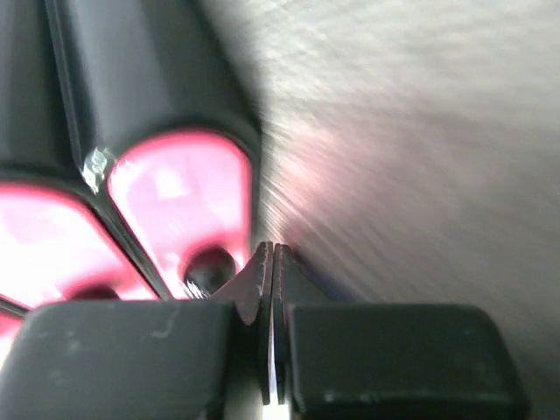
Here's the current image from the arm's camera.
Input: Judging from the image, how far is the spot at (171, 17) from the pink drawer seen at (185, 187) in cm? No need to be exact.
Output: 6
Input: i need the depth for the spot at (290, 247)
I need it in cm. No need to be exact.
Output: 13
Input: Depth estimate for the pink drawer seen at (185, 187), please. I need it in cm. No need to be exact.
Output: 12
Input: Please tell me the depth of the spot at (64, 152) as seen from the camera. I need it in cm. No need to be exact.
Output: 11
